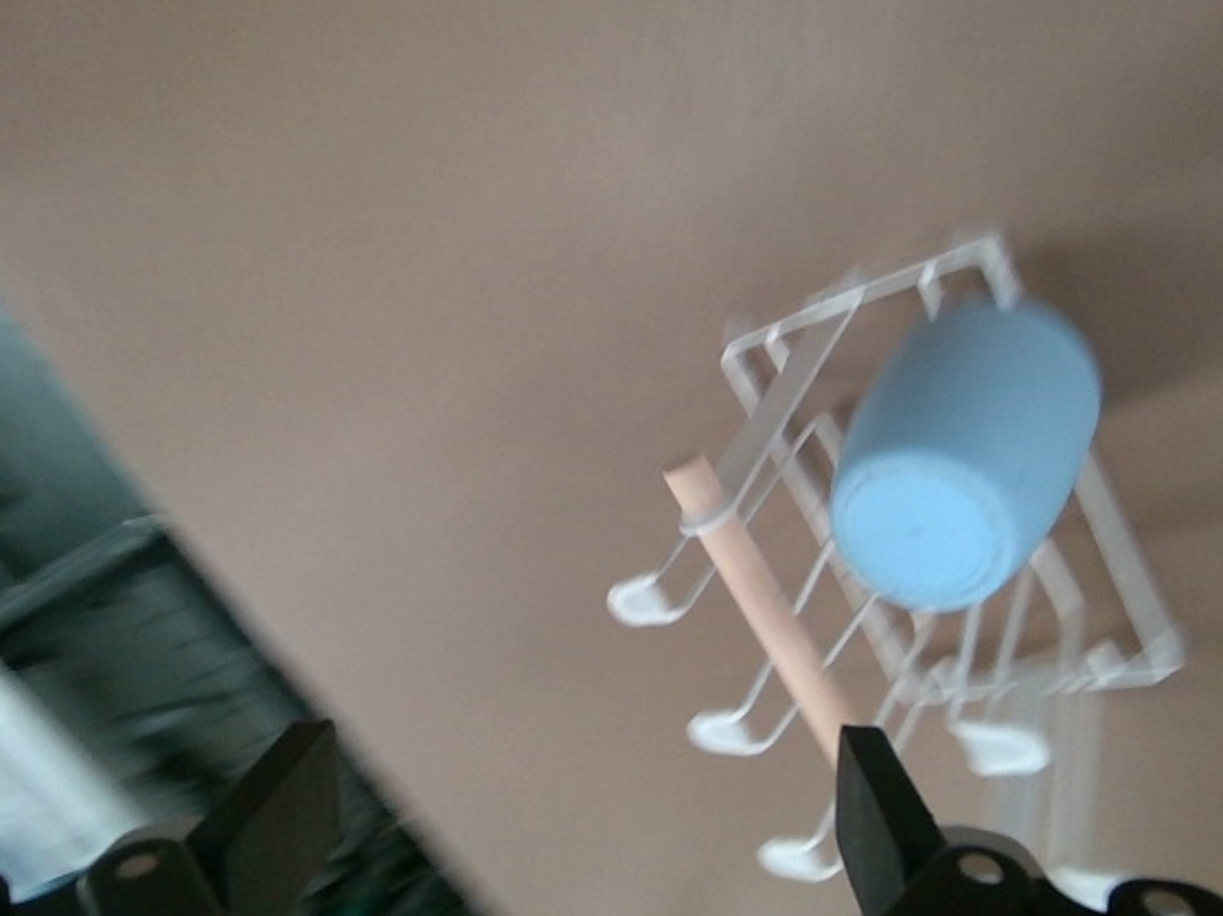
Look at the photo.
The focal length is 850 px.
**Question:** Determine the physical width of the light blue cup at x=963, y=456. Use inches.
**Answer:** ~2.5 inches

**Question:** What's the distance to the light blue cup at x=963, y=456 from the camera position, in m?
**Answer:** ~0.222 meters

